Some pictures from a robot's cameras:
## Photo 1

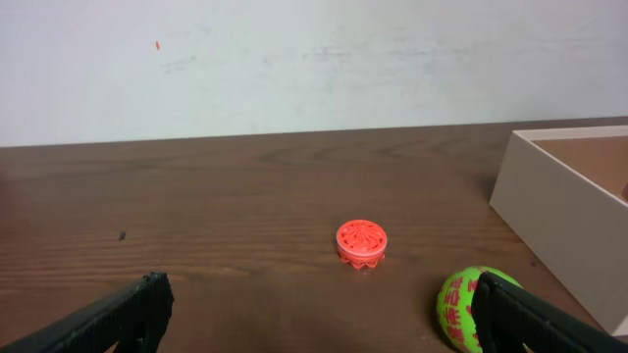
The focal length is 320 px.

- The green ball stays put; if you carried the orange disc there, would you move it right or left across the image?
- right
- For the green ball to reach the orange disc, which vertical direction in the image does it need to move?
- up
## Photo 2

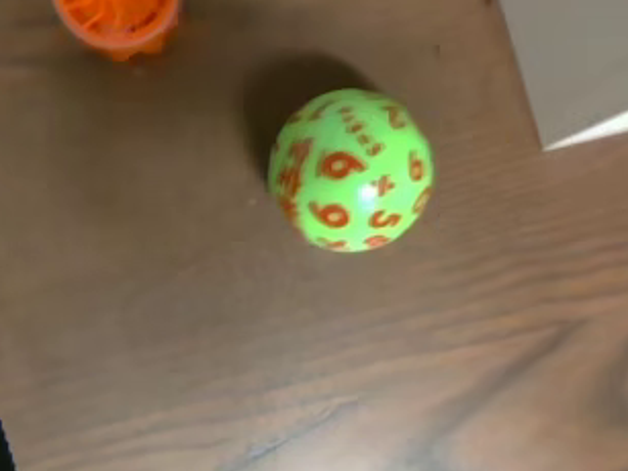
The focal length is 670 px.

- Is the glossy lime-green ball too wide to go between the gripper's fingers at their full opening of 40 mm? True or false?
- true
